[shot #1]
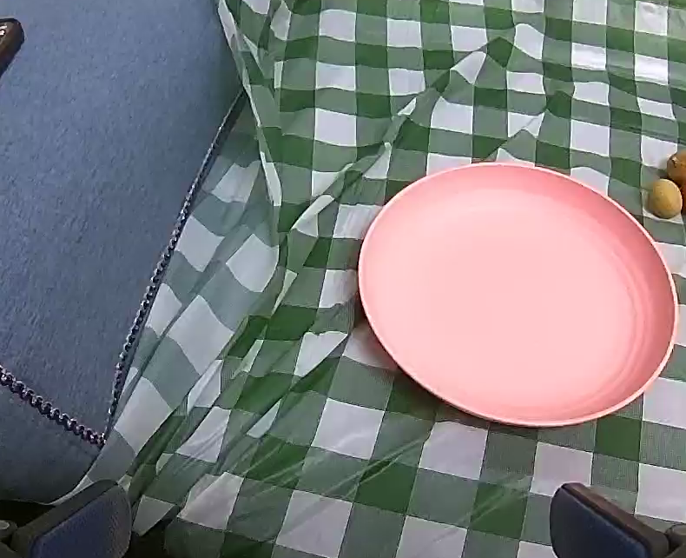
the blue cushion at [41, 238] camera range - 281 millimeters
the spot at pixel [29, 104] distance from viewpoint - 304 millimeters
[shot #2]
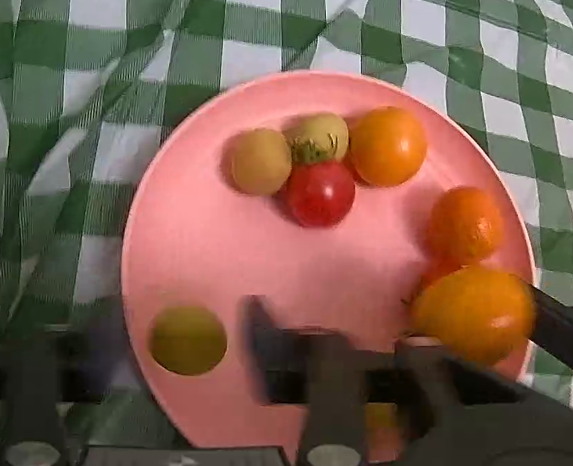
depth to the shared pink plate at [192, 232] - 225 millimeters
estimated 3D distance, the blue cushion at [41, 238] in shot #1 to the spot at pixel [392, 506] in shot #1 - 220 millimeters
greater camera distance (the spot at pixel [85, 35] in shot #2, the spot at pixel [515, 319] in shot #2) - The spot at pixel [85, 35] in shot #2
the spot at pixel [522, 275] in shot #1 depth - 401 millimeters
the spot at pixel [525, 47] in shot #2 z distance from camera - 320 millimeters
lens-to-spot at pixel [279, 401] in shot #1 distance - 352 millimeters
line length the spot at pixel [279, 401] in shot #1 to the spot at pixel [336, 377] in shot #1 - 35 millimeters
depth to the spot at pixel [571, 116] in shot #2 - 311 millimeters
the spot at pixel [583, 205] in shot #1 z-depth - 420 millimeters
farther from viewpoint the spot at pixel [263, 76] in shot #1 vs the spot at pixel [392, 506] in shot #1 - The spot at pixel [263, 76] in shot #1
